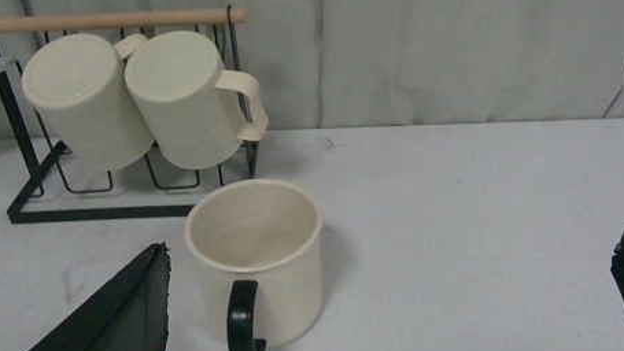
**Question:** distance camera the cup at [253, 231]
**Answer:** The camera is 44.7 cm from the cup at [253, 231].

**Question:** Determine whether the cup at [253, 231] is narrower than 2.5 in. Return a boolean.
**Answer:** False

